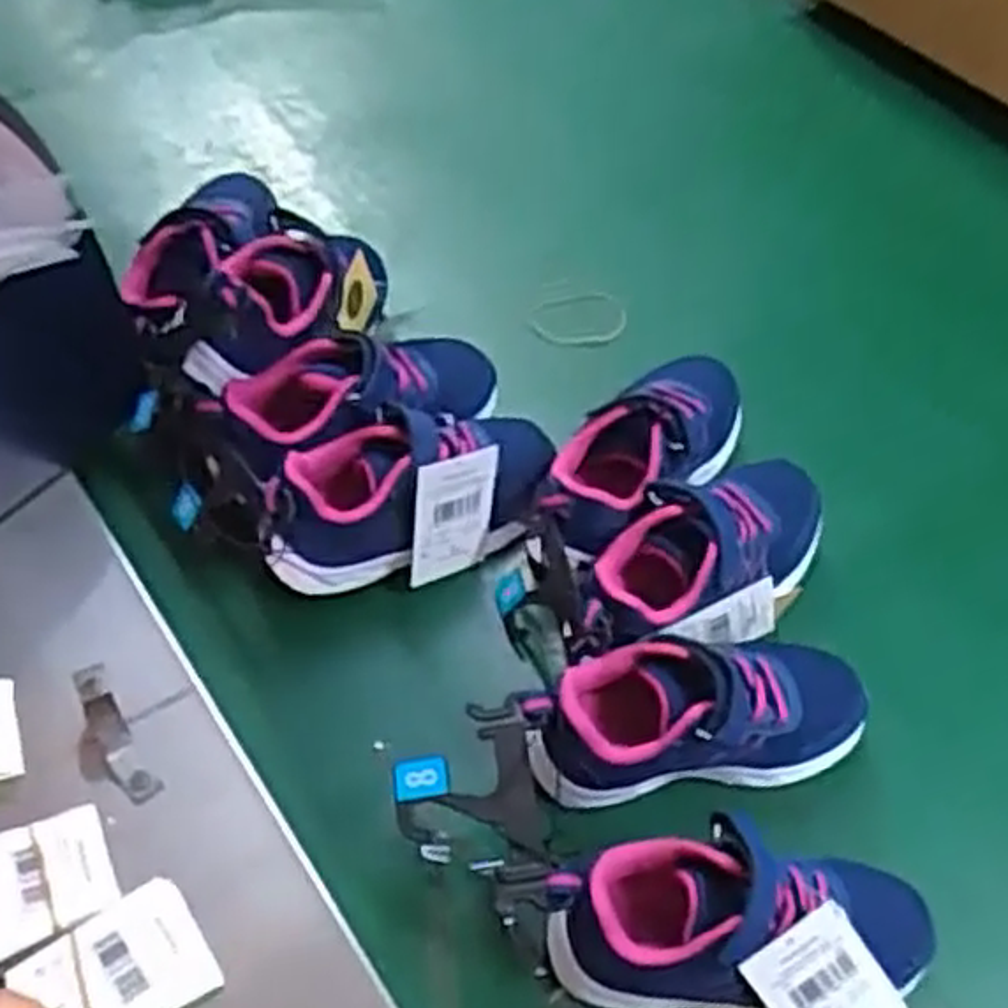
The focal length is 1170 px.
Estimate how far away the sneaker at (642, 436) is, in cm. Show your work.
Edge pixels: (542, 497), (741, 397)
Actual span parallel to the image plane: about 12.5 cm
Apparent span = sqrt((741 - 542)^2 + (497 - 397)^2) = 223 px
Distance from the camera = focal length * actual span / apparent span = 1170 * 12.5 / 223 = 65.6 cm
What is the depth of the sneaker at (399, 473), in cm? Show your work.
Edge pixels: (265, 517), (552, 460)
Actual span parallel to the image plane: about 15.7 cm
Apparent span = sqrt((552 - 265)^2 + (517 - 460)^2) = 293 px
Distance from the camera = focal length * actual span / apparent span = 1170 * 15.7 / 293 = 62.7 cm
